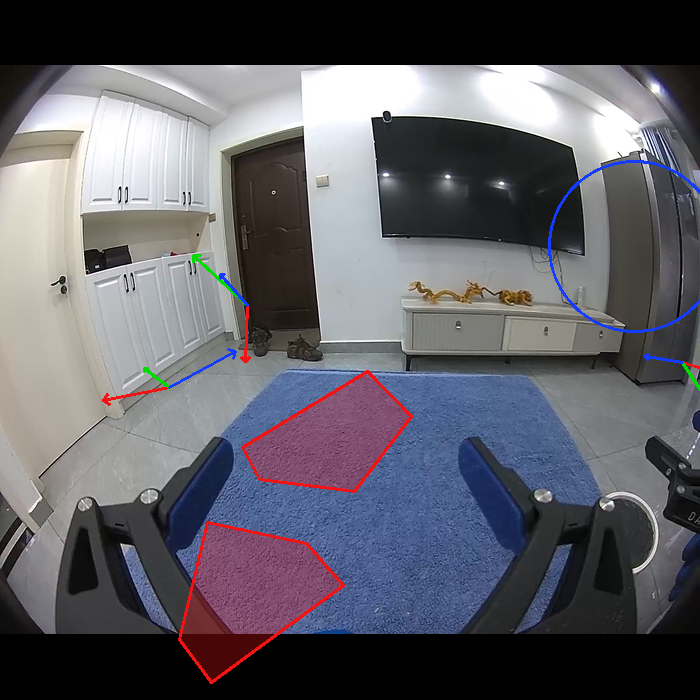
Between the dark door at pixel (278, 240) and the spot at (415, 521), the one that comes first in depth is the spot at (415, 521).
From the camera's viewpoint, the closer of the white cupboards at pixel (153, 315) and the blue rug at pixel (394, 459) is the blue rug.
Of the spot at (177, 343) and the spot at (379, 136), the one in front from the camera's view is the spot at (379, 136).
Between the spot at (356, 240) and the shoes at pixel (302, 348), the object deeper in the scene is the shoes at pixel (302, 348).
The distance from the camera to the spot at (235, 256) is 2.41 m.
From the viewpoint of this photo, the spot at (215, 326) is 2.45 m away.
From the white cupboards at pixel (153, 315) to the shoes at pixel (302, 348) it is 1.19 m.
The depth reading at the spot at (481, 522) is 0.24 m.
